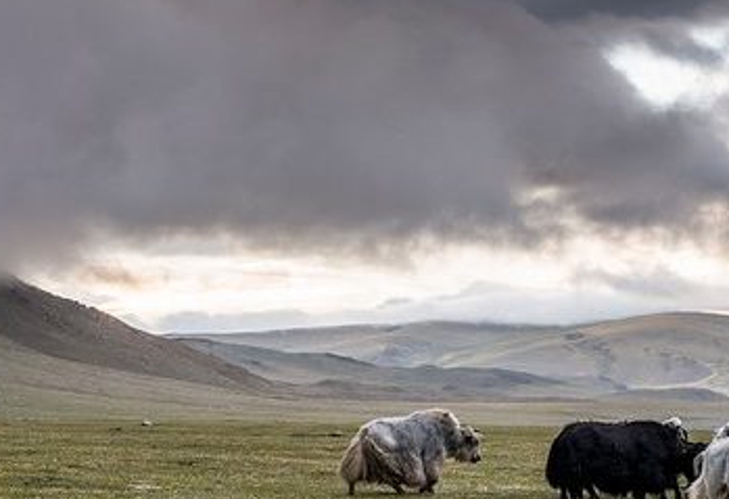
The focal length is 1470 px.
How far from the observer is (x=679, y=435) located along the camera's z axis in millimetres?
42871

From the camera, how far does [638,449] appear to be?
41.9 m

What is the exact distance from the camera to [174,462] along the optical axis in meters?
57.1

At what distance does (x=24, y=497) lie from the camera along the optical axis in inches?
1470

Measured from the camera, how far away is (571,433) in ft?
139

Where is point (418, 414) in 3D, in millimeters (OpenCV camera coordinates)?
(1686, 5114, 45514)

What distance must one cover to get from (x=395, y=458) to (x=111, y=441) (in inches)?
1434

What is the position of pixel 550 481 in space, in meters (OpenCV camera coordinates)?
(5.42, 6.77, 42.67)

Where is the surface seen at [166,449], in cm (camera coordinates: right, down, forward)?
(-924, 938, 6921)

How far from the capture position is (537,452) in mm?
73422

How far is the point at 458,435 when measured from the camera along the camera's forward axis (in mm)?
45845

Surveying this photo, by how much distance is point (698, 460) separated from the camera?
4005cm

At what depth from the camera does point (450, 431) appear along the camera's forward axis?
45.5 metres
